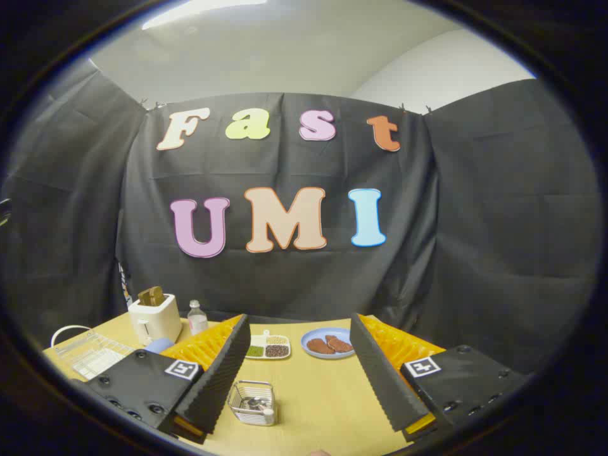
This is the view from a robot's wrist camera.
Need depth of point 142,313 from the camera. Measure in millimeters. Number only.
421
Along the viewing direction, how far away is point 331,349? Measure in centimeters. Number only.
52.8
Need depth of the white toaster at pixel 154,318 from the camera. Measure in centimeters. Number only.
43.2
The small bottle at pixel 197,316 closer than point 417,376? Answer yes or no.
No
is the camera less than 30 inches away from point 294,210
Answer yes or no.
No
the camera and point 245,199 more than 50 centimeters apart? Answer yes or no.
Yes
